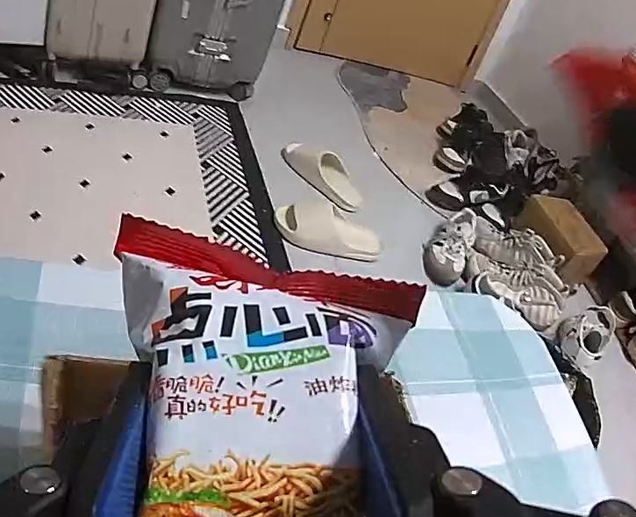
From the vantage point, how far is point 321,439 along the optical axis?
98mm

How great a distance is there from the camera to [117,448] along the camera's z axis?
0.269ft

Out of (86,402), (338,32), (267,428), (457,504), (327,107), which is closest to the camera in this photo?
(457,504)

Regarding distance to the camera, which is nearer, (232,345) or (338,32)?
(232,345)

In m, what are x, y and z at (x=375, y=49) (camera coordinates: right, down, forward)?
(0.251, -0.847, 2.087)

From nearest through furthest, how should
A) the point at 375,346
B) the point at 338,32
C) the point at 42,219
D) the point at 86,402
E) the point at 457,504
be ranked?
the point at 457,504 → the point at 375,346 → the point at 86,402 → the point at 42,219 → the point at 338,32

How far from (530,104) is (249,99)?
1.207 m

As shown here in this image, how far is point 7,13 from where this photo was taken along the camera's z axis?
1.141 metres

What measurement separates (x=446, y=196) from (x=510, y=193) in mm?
218

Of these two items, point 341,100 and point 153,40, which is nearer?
point 153,40

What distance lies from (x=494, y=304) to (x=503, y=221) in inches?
39.33

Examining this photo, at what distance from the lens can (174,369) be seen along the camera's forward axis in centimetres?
10.2

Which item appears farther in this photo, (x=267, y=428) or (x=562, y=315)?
(x=562, y=315)

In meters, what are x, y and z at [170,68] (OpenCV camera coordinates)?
(-0.406, -0.536, 1.410)

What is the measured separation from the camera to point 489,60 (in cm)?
225.4

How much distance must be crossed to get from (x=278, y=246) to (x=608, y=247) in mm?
1018

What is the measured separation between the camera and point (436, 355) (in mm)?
484

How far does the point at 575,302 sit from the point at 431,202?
20.36 inches

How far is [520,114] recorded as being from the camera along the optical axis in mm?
2133

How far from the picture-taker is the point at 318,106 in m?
1.727

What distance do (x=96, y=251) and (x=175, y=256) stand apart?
0.964 metres

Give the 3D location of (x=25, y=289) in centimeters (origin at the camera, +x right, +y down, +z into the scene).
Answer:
(-22.1, 2.5, 36.8)

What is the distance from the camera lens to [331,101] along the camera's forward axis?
1.789m
